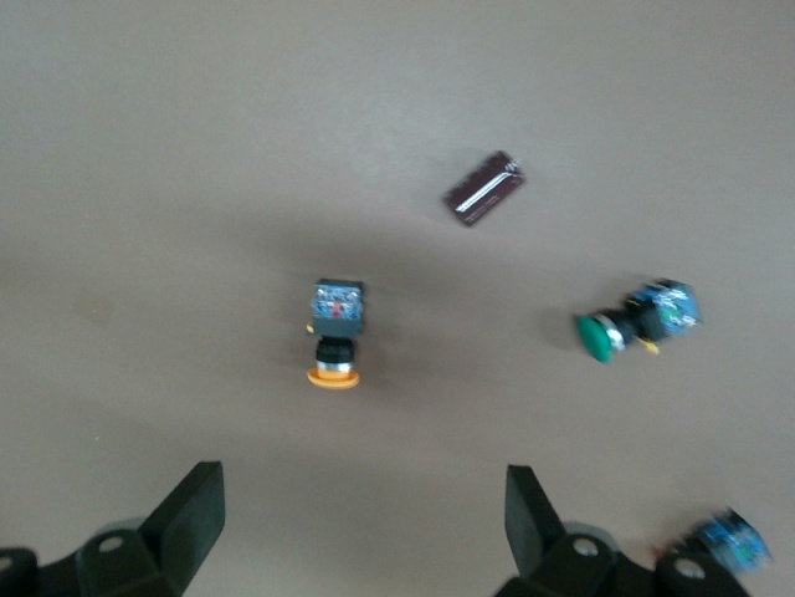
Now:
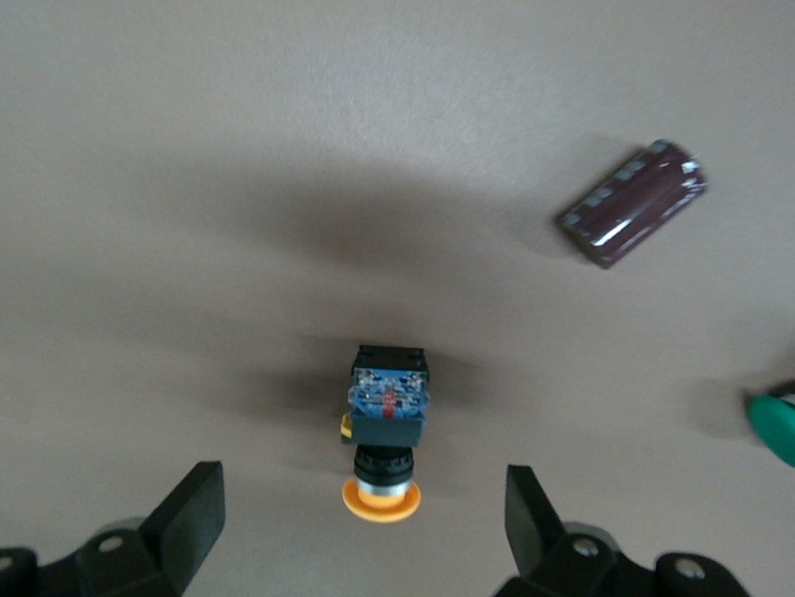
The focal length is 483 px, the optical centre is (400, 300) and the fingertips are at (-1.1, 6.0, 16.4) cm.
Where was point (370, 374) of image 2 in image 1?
[325, 289]
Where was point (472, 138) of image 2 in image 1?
[391, 148]
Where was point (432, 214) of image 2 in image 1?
[367, 194]
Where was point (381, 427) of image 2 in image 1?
[332, 323]
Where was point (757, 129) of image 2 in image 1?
[561, 144]
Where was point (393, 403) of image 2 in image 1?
[339, 308]
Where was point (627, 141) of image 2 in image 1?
[484, 150]
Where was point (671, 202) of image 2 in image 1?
[509, 188]
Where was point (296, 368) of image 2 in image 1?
[279, 293]
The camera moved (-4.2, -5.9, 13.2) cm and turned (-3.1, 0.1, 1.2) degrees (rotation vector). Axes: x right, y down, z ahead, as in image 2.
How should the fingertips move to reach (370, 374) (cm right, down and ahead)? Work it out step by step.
In image 1: (325, 289)
Lens distortion: small
Without the rotation = (325, 289) rotated by (3.1, -0.1, -1.2) degrees = (323, 264)
Parallax in y = 264 - 374 = -110 px
Pixels from centre = 264 - 300 = -36 px
Depth = (focal length * move down - pixels from centre * move ahead) / parallax = (483 * (-5.9) - (-36) * 13.2) / (-110) = (-2849.7 - (-475.2)) / (-110) = -2374.5 / (-110) = 21.6 cm
Right of the camera = (x - centre x) * depth / focal length = (370 - 400) * 21.6 / 483 = -1.3 cm
Down from the camera = (y - centre y) * depth / focal length = (374 - 300) * 21.6 / 483 = 3.3 cm
From the fingertips = (right, down, depth) - fingertips = (-1.3, 3.3, 21.6) - (-1.1, 6.0, 16.4) = (-0.2, -2.7, 5.2) cm
Between the fingers? no
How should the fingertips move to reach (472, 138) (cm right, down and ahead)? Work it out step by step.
In image 1: (391, 148)
Lens distortion: small
Without the rotation = (391, 148) rotated by (3.1, -0.1, -1.2) degrees = (386, 119)
Parallax in x = 386 - 472 = -86 px
Pixels from centre = 386 - 400 = -14 px
Depth = (focal length * move right - pixels from centre * move ahead) / parallax = (483 * (-4.2) - (-14) * 13.2) / (-86) = (-2028.6 - (-184.8)) / (-86) = -1843.8 / (-86) = 21.4 cm
Right of the camera = (x - centre x) * depth / focal length = (472 - 400) * 21.4 / 483 = 3.2 cm
Down from the camera = (y - centre y) * depth / focal length = (138 - 300) * 21.4 / 483 = -7.2 cm
From the fingertips = (right, down, depth) - fingertips = (3.2, -7.2, 21.4) - (-1.1, 6.0, 16.4) = (4.3, -13.2, 5.0) cm
Between the fingers? no
